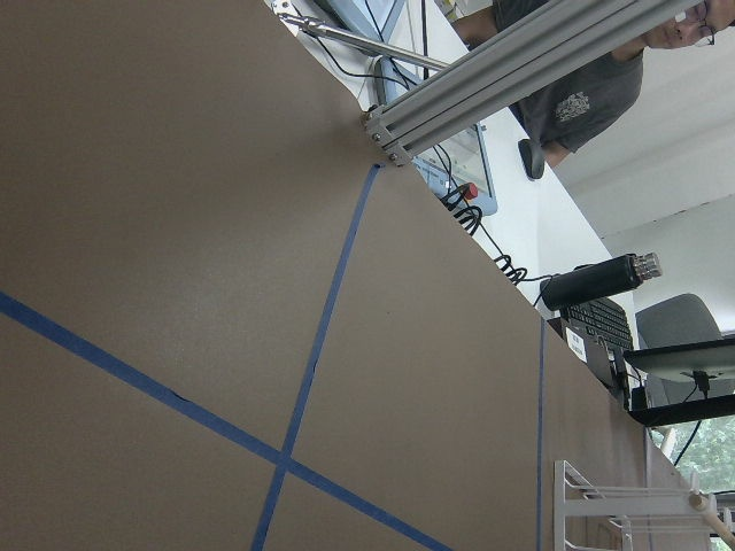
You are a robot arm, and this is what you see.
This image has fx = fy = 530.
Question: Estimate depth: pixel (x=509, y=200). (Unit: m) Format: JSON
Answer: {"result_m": 1.152}

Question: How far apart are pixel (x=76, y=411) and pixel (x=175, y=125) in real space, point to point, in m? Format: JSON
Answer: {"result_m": 0.223}

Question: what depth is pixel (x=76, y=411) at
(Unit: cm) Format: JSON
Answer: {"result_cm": 30.0}

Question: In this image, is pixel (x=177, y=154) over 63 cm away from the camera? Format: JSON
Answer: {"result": false}

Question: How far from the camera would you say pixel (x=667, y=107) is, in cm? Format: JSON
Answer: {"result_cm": 243.4}

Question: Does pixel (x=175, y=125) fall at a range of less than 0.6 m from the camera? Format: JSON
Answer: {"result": true}

